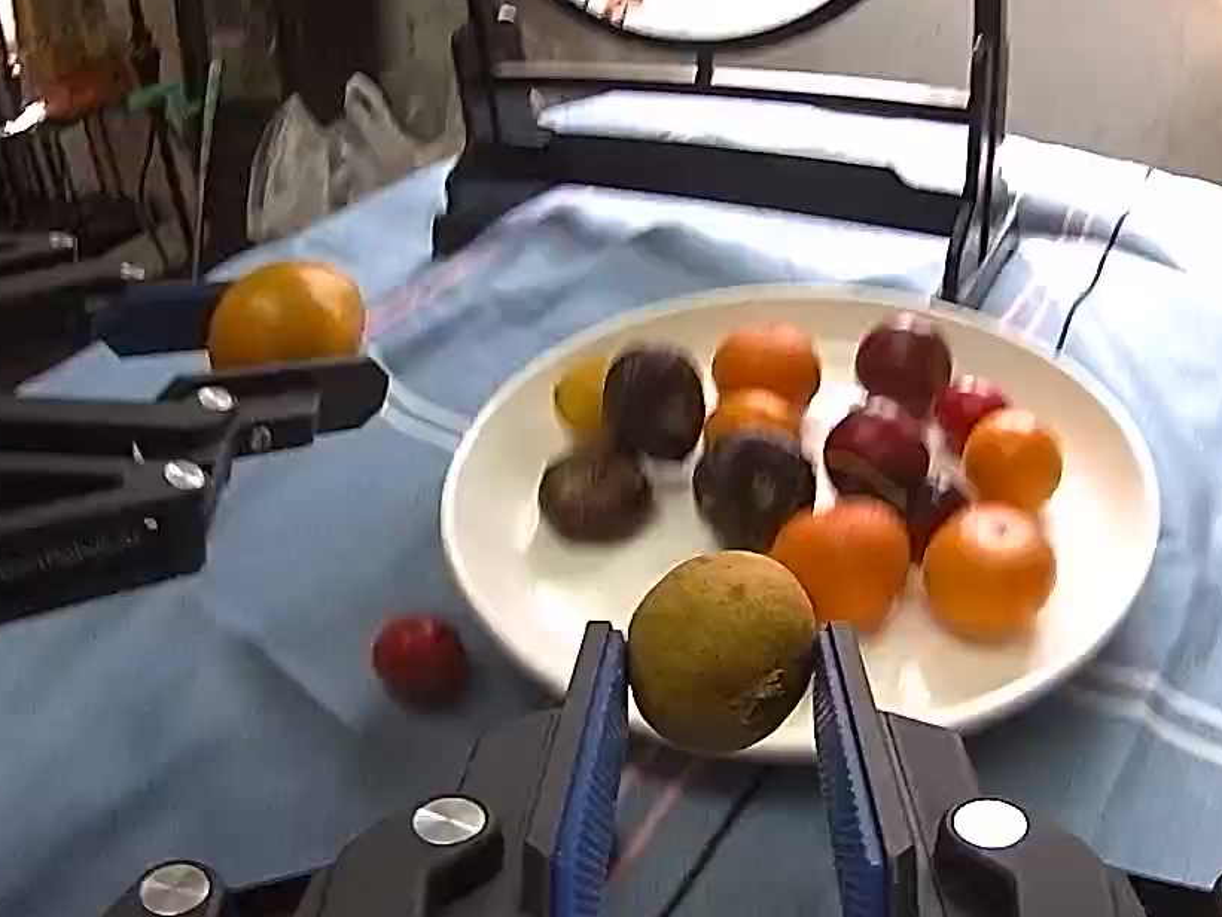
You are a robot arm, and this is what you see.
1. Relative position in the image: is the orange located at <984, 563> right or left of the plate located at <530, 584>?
Right
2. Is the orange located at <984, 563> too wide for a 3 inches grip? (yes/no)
No
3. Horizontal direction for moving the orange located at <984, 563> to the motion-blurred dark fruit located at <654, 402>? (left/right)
Left
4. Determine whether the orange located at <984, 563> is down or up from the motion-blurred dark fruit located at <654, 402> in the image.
Down
